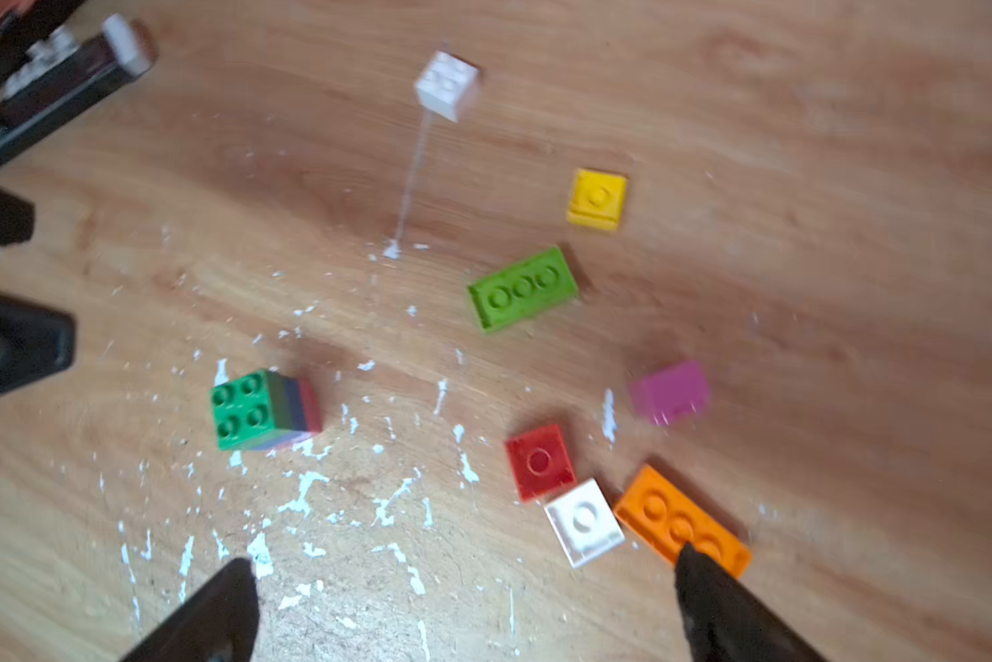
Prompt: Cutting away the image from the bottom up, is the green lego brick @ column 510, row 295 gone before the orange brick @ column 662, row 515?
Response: no

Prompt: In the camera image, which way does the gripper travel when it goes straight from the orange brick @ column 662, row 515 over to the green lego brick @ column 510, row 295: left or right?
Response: left

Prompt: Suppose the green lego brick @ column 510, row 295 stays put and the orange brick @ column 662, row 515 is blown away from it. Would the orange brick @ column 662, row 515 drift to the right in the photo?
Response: yes

